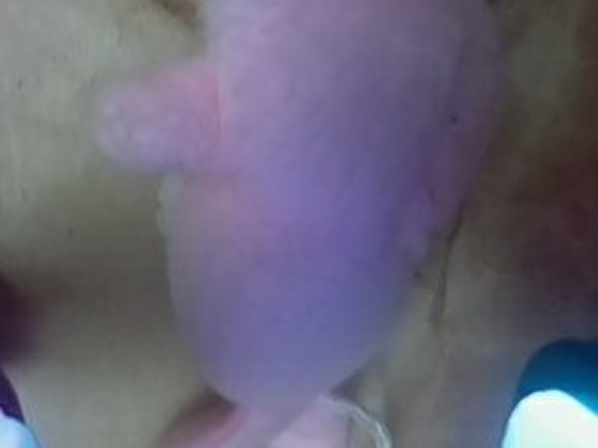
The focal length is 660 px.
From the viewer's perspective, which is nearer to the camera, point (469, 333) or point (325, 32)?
point (325, 32)

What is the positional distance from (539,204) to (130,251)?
0.068m

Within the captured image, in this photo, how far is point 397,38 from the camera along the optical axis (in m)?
0.074

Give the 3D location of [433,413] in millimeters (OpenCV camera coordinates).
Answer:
(23, 33, 118)

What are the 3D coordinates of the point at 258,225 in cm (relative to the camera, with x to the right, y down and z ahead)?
(-0.5, 0.0, 7.7)

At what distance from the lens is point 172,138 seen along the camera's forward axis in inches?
2.88

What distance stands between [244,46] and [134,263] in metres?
0.051

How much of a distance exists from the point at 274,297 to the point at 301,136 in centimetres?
2.0

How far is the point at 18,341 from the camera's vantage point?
0.109 meters

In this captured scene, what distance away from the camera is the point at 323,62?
73mm

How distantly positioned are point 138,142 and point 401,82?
0.031 m

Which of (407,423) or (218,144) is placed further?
(407,423)

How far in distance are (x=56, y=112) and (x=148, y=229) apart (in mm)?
25

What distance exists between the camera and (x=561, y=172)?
0.354ft

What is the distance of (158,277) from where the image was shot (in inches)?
4.36

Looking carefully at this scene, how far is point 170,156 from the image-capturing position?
0.074 meters

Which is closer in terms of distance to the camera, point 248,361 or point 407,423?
point 248,361

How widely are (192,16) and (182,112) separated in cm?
3.8

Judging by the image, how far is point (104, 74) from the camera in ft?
0.341

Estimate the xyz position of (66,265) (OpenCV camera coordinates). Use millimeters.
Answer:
(-39, 7, 108)

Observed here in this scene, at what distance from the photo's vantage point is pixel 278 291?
0.261 ft
